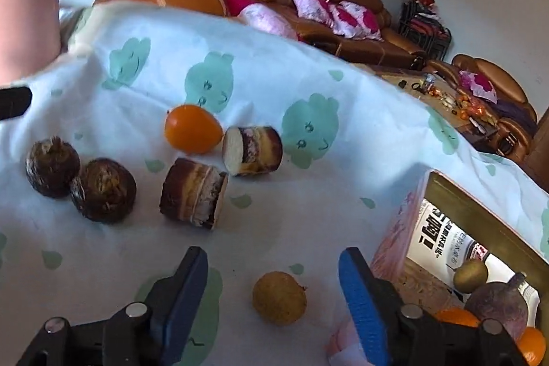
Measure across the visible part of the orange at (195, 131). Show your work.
Actual size: about 4.3 cm
Edge pixels: (165, 118), (221, 143)
Size in the image = sqrt((221 - 165)^2 + (143 - 118)^2) = 61 px
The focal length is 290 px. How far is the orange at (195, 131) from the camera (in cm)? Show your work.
Depth = focal length * actual size / size in the image = 290 * 4.3 / 61 = 20.4 cm
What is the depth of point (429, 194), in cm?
20.6
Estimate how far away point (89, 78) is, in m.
0.230
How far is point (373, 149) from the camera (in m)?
0.222
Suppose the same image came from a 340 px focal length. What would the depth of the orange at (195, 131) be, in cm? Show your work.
Depth = focal length * actual size / size in the image = 340 * 4.3 / 61 = 24.0 cm
